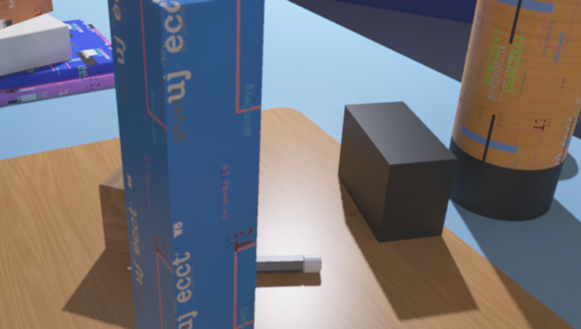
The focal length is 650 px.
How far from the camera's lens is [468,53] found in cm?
42.0

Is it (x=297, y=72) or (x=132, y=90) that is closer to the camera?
(x=132, y=90)

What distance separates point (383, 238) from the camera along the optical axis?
40.4 cm

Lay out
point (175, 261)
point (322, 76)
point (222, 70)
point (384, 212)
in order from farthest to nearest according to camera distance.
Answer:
point (322, 76)
point (384, 212)
point (175, 261)
point (222, 70)

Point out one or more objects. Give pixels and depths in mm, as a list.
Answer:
- block (395, 171): 380 mm

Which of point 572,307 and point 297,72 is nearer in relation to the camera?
point 572,307

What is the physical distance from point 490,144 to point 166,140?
0.259 meters

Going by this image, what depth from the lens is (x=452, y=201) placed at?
45.2 cm

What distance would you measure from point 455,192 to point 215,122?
10.44 inches

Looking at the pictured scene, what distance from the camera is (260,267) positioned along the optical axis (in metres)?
0.368

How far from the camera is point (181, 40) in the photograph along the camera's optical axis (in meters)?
0.203

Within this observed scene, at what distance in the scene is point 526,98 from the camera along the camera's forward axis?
391 millimetres

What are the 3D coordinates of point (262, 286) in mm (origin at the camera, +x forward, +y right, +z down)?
(364, -16, 68)

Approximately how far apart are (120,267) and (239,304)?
124 mm

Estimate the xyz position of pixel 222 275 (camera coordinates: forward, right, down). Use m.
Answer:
(0.260, -0.027, 0.044)

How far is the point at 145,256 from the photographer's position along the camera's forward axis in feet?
0.884

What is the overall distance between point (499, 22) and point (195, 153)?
0.771ft

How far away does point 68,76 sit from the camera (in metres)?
0.573
